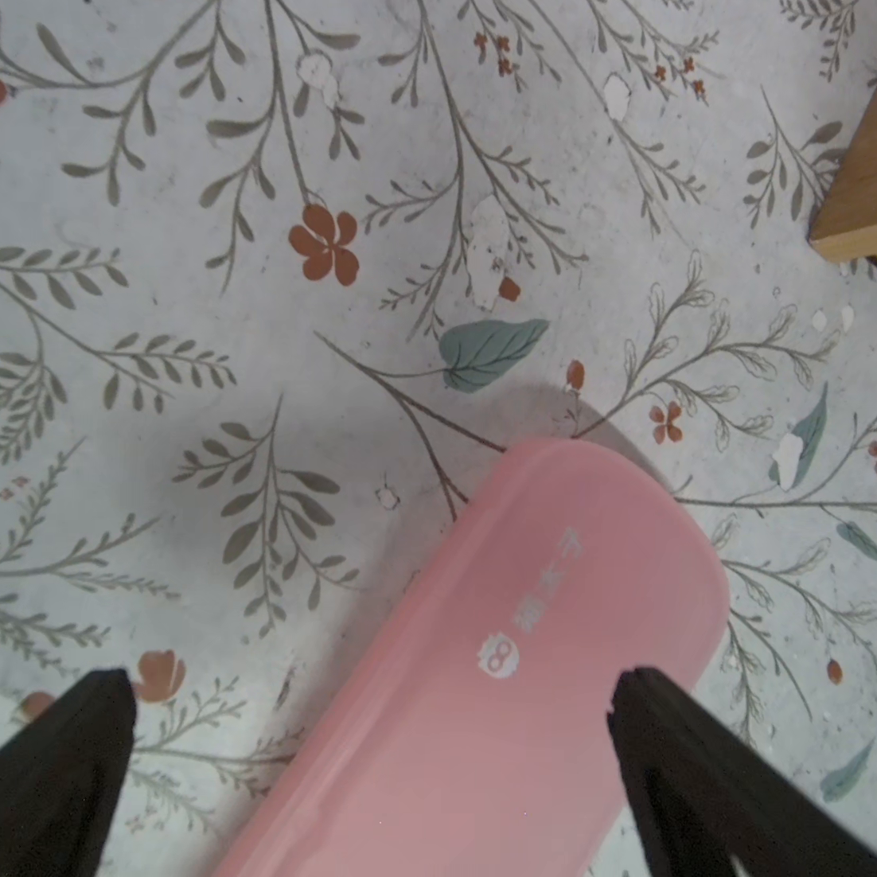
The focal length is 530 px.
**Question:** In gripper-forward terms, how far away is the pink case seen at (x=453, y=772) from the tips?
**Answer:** 1.0 cm

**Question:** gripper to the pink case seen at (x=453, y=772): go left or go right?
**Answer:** right

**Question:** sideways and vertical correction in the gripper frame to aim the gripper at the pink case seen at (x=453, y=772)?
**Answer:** right 1.5 cm, down 3.9 cm

